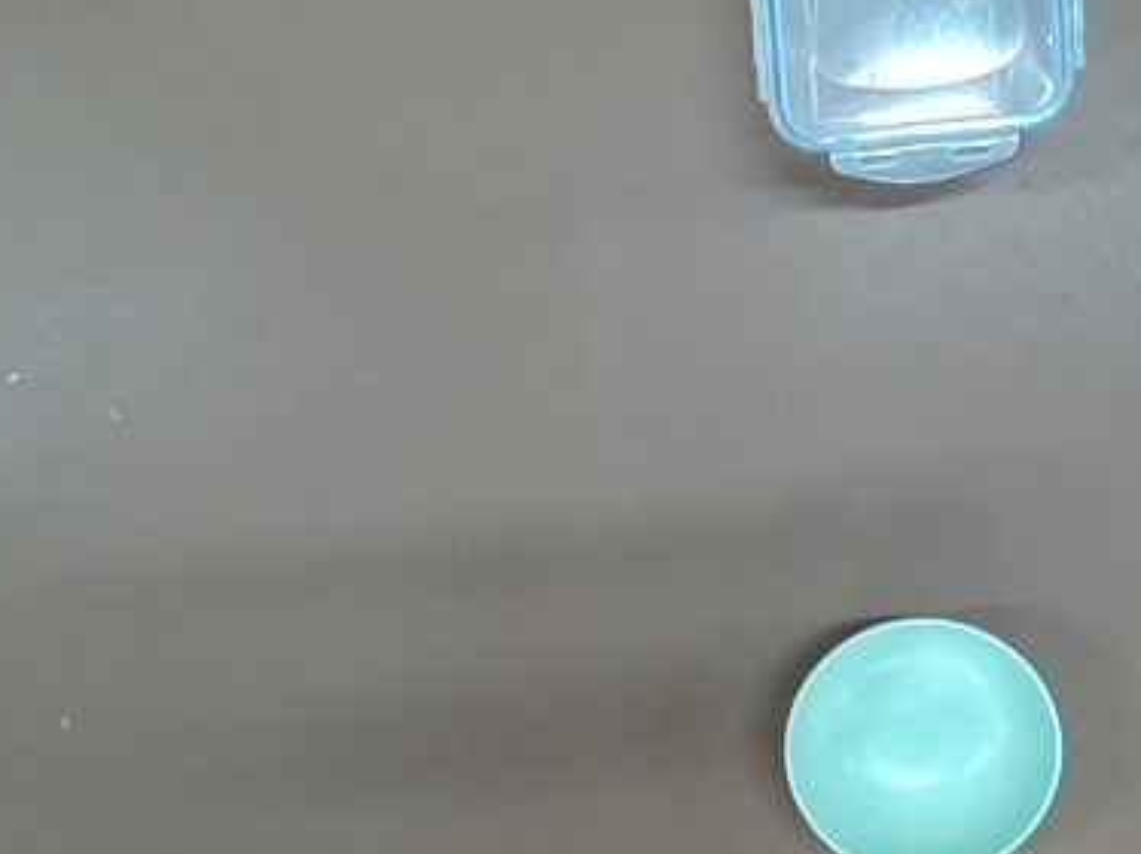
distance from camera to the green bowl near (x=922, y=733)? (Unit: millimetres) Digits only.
616
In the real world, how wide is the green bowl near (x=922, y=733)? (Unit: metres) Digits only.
0.134
